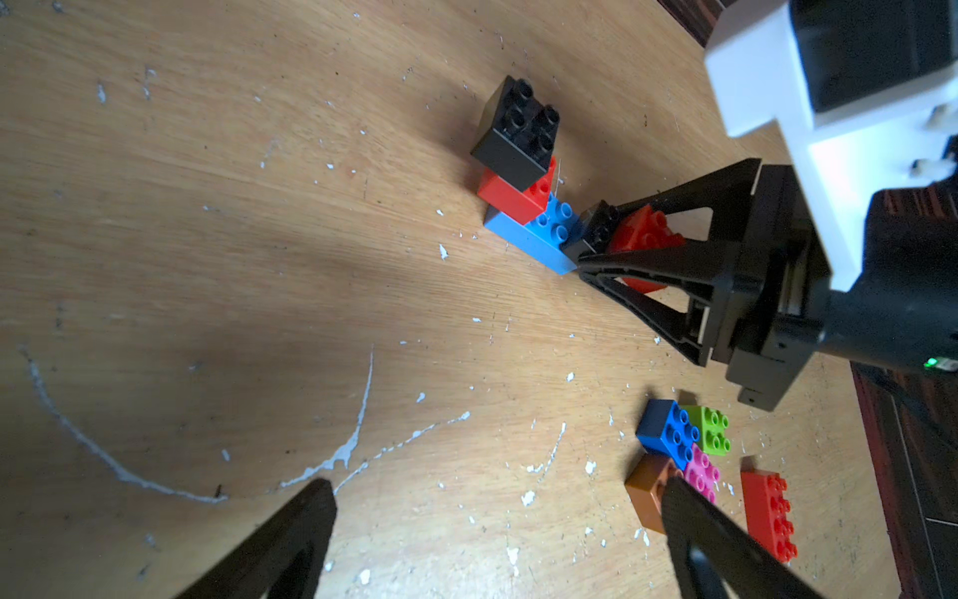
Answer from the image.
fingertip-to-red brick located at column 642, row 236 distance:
14.0 cm
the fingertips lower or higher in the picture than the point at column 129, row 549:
higher
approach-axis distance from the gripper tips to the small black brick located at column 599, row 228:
12.7 cm
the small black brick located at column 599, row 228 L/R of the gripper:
right
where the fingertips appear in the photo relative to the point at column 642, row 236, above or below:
below
